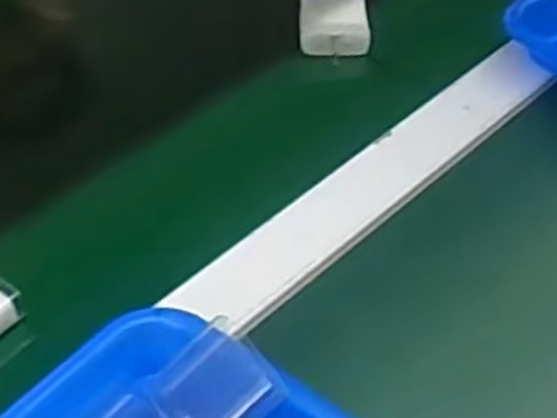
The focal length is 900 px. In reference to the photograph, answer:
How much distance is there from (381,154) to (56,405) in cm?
23.1

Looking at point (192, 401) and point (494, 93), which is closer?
point (192, 401)

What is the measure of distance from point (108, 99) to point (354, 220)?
27.92 inches

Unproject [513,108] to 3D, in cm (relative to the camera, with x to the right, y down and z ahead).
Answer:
(13.6, -5.8, 53.1)

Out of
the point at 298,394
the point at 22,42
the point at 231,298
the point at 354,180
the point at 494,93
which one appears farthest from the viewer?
the point at 22,42

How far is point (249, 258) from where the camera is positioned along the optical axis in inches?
17.48

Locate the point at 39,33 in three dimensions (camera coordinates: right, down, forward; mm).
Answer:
(-291, -215, 1082)

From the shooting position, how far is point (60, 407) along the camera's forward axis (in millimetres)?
364

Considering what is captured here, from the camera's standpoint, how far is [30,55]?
42.93 inches

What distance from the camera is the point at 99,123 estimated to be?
1.121 m

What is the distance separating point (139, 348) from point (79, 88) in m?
0.782

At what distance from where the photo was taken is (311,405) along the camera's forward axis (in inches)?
14.17

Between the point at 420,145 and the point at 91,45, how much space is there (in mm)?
681

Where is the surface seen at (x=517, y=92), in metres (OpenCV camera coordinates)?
(0.139, -0.068, 0.537)

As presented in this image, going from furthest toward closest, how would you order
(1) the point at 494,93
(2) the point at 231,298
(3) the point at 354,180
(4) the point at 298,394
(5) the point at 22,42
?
(5) the point at 22,42 > (1) the point at 494,93 > (3) the point at 354,180 > (2) the point at 231,298 > (4) the point at 298,394

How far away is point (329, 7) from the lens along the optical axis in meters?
0.579

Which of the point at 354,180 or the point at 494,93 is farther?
the point at 494,93

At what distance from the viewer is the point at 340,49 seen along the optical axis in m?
0.566

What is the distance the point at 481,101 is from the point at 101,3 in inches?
25.81

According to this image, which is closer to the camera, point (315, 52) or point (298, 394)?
point (298, 394)

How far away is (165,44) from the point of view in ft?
3.555

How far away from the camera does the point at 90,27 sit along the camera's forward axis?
1082 mm

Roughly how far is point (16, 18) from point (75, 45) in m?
0.077
